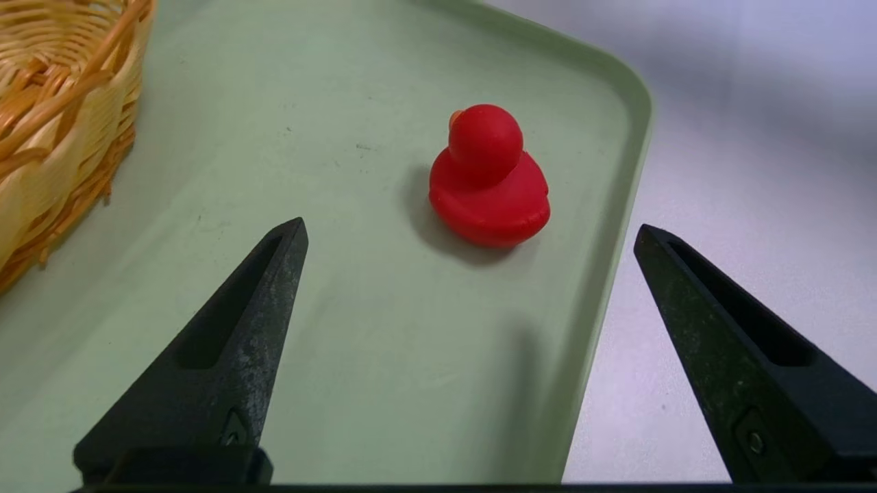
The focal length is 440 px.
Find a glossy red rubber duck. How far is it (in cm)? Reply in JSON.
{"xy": [488, 180], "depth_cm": 15.8}
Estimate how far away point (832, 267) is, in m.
0.189
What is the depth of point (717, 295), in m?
0.095
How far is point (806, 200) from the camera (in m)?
0.206
